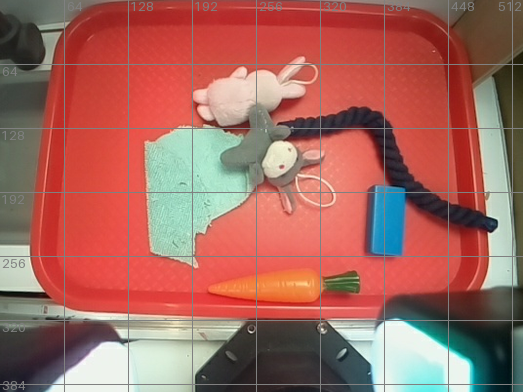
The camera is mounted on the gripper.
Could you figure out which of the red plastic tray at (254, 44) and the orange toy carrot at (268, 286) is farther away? The red plastic tray.
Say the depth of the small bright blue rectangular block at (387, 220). 282 millimeters.
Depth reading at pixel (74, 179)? 295 millimeters.
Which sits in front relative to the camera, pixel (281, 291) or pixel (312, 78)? Pixel (281, 291).
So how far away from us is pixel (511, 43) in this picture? 260 millimeters.
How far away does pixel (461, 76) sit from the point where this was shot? 311 millimeters.
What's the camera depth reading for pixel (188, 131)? 300 millimeters.
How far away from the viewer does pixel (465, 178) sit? 299 millimeters.
